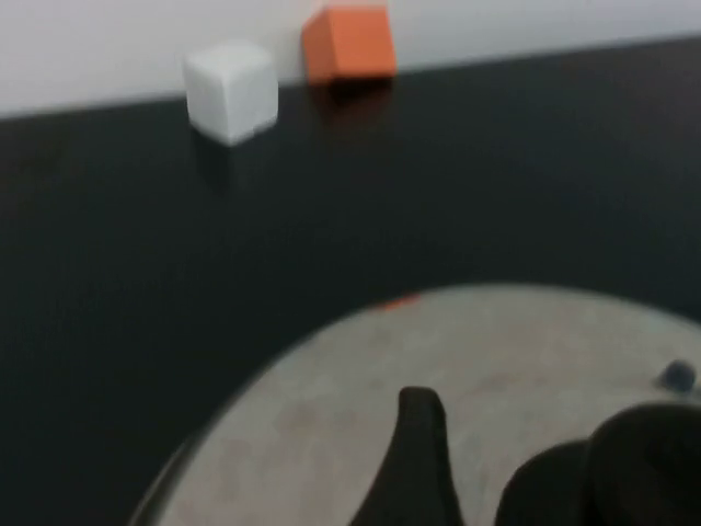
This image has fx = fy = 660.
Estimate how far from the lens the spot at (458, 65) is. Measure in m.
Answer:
0.410m
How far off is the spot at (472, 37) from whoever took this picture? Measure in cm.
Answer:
41.1cm
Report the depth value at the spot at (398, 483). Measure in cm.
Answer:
8.0cm
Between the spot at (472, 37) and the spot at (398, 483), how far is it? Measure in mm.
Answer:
379mm
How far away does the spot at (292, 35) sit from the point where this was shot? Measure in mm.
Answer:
367mm
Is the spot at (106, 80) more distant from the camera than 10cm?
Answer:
Yep
